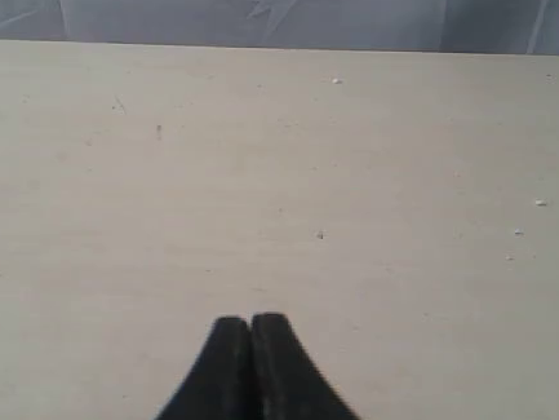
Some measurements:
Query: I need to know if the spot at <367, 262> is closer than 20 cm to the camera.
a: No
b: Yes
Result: a: No
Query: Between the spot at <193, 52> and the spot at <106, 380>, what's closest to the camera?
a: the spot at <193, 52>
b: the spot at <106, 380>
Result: b: the spot at <106, 380>
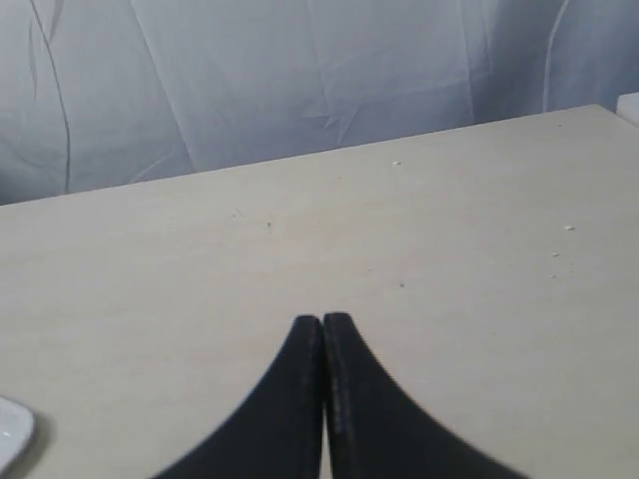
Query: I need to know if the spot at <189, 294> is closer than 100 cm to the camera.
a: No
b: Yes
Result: b: Yes
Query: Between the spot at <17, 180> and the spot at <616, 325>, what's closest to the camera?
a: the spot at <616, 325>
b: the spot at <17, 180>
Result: a: the spot at <616, 325>
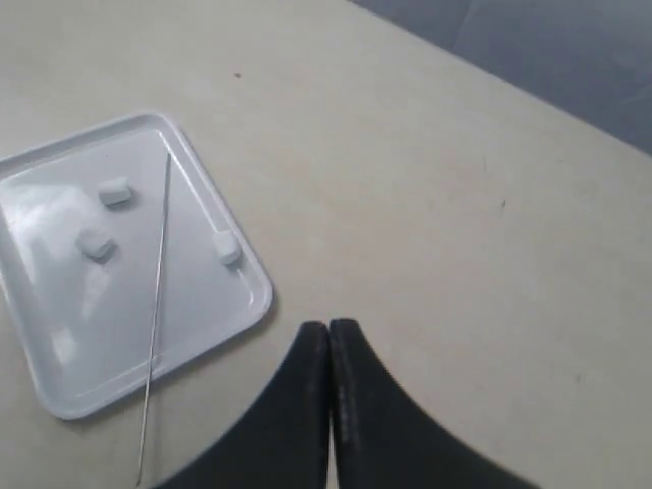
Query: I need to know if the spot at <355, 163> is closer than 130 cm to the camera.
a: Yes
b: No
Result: a: Yes
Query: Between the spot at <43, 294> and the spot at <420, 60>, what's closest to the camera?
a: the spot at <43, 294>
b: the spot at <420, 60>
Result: a: the spot at <43, 294>
